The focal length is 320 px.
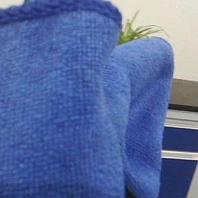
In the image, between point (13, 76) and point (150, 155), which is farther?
point (150, 155)

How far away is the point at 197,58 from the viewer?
2.178 m

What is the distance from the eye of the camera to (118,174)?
8.9 centimetres

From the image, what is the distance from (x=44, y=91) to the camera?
83mm

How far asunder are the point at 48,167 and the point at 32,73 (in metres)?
0.025

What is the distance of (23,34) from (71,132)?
0.029m

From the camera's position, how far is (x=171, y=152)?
59.26 inches

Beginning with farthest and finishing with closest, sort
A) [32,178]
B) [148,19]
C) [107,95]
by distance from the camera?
[148,19], [107,95], [32,178]

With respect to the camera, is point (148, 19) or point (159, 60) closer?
point (159, 60)

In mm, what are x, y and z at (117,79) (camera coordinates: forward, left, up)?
(120, -7, 7)

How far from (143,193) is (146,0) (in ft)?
6.369

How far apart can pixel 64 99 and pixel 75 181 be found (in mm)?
21

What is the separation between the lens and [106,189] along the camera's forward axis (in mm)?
84

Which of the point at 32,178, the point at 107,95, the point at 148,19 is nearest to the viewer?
the point at 32,178

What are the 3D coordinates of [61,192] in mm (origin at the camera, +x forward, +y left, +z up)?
(80, 9, -24)

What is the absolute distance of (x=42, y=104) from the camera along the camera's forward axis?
0.082m

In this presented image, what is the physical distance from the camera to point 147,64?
139mm

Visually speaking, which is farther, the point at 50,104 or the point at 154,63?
the point at 154,63

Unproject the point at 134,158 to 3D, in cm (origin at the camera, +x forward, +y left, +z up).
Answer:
(13.5, -1.4, -2.4)

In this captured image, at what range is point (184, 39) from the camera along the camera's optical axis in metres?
2.110

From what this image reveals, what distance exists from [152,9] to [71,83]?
2001 mm

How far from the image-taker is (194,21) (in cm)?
209.9

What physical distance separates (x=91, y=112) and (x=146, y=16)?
198.3 centimetres
